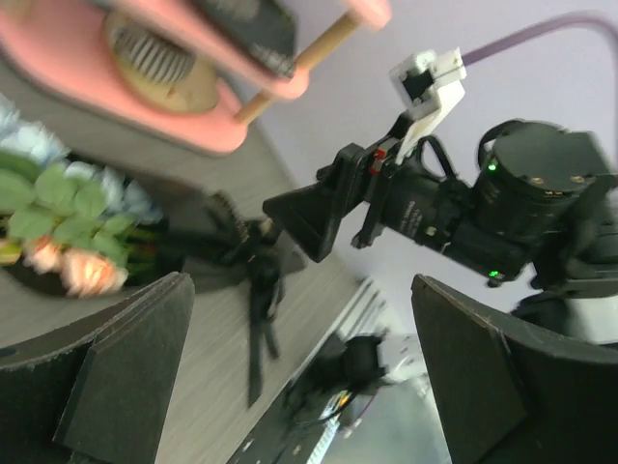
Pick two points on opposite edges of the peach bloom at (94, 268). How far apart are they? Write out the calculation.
Real size ≈ 4.5 cm
Endpoints: (90, 295), (97, 254)
Size in the image = √((97 − 90)² + (295 − 254)²) = 42 px
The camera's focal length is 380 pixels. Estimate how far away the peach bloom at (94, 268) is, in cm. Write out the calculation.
Depth = focal length × real size / size in the image = 380 × 4.5 / 42 = 40.7 cm
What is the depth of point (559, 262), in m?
0.26
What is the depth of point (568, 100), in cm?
61.8
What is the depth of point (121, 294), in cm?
46.9
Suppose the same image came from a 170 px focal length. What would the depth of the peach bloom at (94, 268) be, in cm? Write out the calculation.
Depth = focal length × real size / size in the image = 170 × 4.5 / 42 = 18.2 cm
